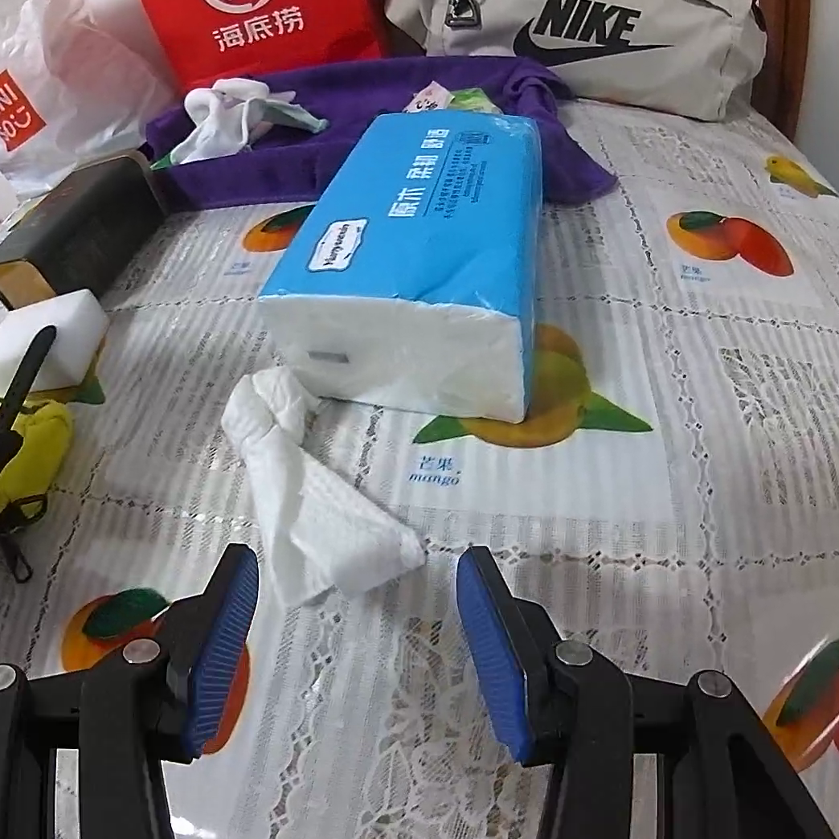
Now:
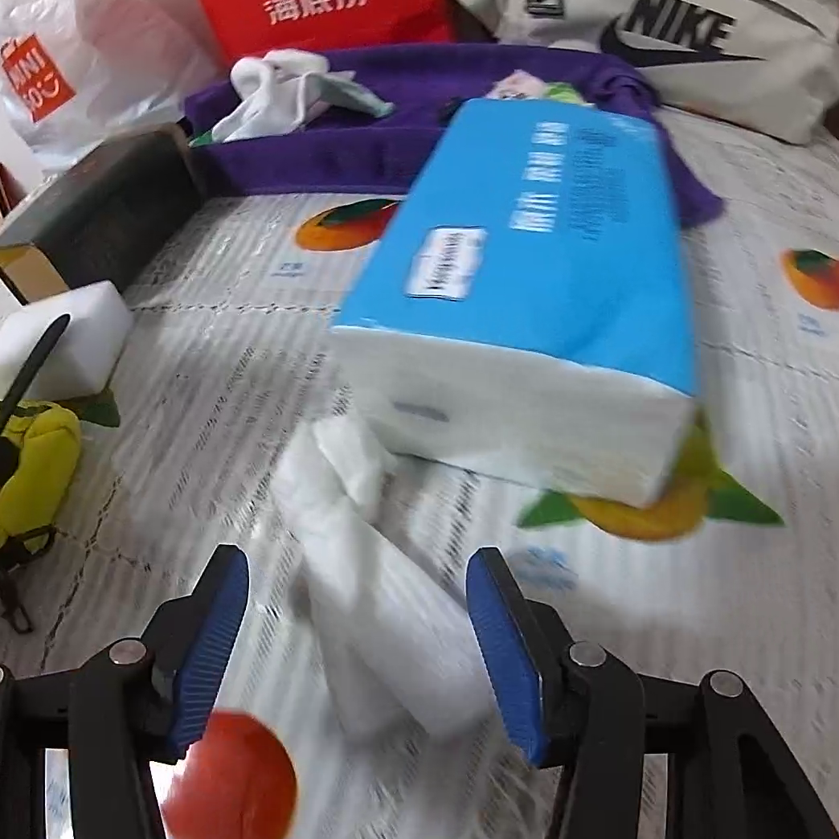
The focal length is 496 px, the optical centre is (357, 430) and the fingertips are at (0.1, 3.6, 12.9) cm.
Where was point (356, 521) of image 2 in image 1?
[285, 441]
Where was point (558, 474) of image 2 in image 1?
[444, 400]
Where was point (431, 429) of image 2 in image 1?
[341, 372]
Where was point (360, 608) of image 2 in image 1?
[291, 506]
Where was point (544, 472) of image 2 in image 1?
[432, 398]
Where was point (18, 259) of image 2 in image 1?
[9, 274]
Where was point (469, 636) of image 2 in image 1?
[376, 524]
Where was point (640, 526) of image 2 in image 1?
[517, 437]
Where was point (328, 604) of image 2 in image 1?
[267, 505]
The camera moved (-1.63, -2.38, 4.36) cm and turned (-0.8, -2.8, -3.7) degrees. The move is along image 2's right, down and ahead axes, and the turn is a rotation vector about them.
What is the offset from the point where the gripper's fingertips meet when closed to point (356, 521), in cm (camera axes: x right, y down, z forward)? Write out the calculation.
In image 1: (285, 441)
Lens distortion: small
Corrected for the turn = (285, 441) rotated by (0.8, 2.8, 3.7) degrees = (309, 430)
Shift in y = 430 - 521 = -91 px
Pixels from centre = 430 - 430 = 0 px
Depth = (focal length * move down - pixels from centre * move ahead) / shift = (496 * (-2.38) - 0 * 4.36) / (-91) = (-1180.48 - 0) / (-91) = -1180.48 / (-91) = 13.0 cm
Right of the camera = (x - centre x) * depth / focal length = (356 - 357) * 13.0 / 496 = 0.0 cm
Down from the camera = (y - centre y) * depth / focal length = (521 - 430) * 13.0 / 496 = 2.4 cm
Offset = (right, down, depth) - fingertips = (0.0, 2.4, 13.0) - (0.1, 3.6, 12.9) = (-0.1, -1.2, 0.1) cm
If I closed now, would that point be between the fingertips? maybe
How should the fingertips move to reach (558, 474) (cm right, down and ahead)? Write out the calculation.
In image 1: (444, 400)
Lens distortion: too large to triangulate
Estimated depth ≈ 13.0 cm
Right of the camera ≈ 5.6 cm
Down from the camera ≈ 1.2 cm
Offset = (right, down, depth) - fingertips = (5.6, 1.2, 13.0) - (0.1, 3.6, 12.9) = (5.5, -2.4, 0.1) cm
If I closed now, would that point be between the fingertips? no
